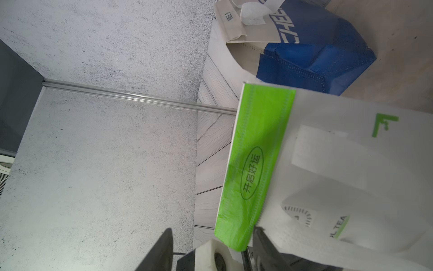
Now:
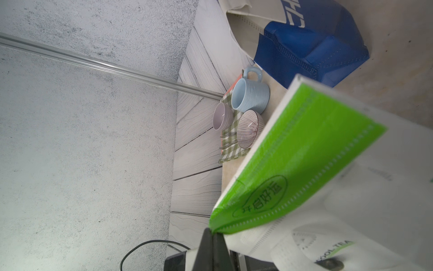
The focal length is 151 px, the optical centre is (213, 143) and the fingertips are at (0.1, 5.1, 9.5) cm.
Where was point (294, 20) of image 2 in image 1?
[288, 39]
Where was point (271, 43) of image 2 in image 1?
[273, 60]
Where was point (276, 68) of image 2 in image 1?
[280, 81]
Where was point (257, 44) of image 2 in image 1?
[258, 63]
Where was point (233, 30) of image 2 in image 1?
[235, 56]
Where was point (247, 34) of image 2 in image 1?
[248, 56]
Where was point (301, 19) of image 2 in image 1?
[295, 36]
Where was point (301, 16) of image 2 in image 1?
[295, 33]
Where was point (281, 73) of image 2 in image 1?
[286, 84]
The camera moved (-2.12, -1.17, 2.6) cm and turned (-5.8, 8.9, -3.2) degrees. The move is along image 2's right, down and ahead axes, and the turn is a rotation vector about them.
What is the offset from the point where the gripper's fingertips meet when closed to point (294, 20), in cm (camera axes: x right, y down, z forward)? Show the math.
Same point in image 1: (288, 39)
Lens distortion: small
With the camera's turn undone = (288, 39) rotated by (5.8, -8.9, 3.2) degrees = (271, 27)
Shift in x = 271 - 294 = -23 px
Pixels from centre = 271 - 213 = 58 px
Depth = (focal length * move right - pixels from centre * move ahead) / shift = (151 * (-2.12) - 58 * 2.6) / (-23) = (-320.12 - 150.8) / (-23) = -470.92 / (-23) = 20.5 cm
Right of the camera ~ 10.9 cm
Down from the camera ~ -15.5 cm
Offset = (right, down, depth) - fingertips = (10.9, -15.5, 20.5) - (0.1, 5.1, 9.5) = (10.8, -20.6, 11.0) cm
Between the fingers? no
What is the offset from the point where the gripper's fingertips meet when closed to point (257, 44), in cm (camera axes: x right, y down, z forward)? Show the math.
Same point in image 1: (258, 63)
Lens distortion: small
With the camera's turn undone = (258, 63) rotated by (5.8, -8.9, 3.2) degrees = (240, 48)
Shift in x = 240 - 257 = -17 px
Pixels from centre = 240 - 213 = 27 px
Depth = (focal length * move right - pixels from centre * move ahead) / shift = (151 * (-2.12) - 27 * 2.6) / (-17) = (-320.12 - 70.2) / (-17) = -390.32 / (-17) = 23.0 cm
Right of the camera ~ 6.6 cm
Down from the camera ~ -14.1 cm
Offset = (right, down, depth) - fingertips = (6.6, -14.1, 23.0) - (0.1, 5.1, 9.5) = (6.5, -19.2, 13.5) cm
Between the fingers? no
